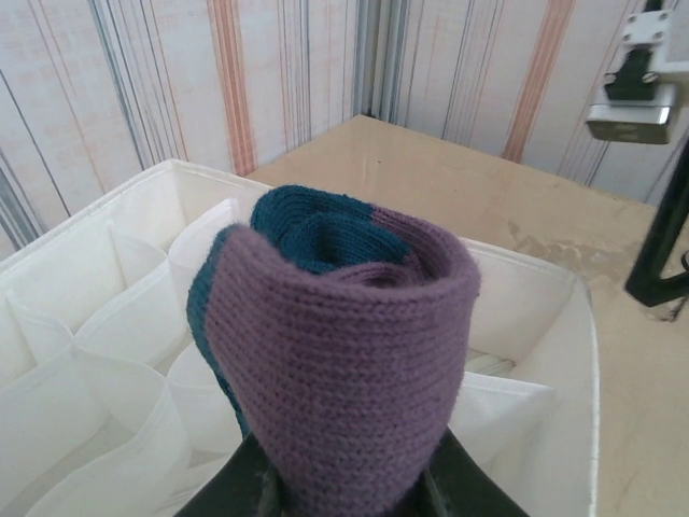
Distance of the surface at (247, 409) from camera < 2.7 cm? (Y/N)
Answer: N
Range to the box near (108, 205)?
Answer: 31.6 cm
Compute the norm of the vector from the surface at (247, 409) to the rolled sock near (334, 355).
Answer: 2.0 cm
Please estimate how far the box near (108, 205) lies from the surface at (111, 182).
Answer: 12.9 cm
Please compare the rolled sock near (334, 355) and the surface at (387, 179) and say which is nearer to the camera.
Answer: The rolled sock near (334, 355)
